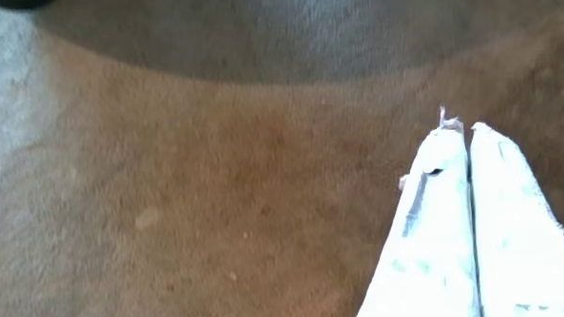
Pixel (55, 233) sits 70 cm from the camera.
Pixel (210, 51) sits 71 cm from the camera.
The camera depth at pixel (72, 100) is 73 cm.
By my estimate, pixel (141, 307) is 66 cm from the camera.
By my estimate, pixel (0, 43) is 76 cm from the camera.
The camera depth at pixel (408, 0) is 67 cm.
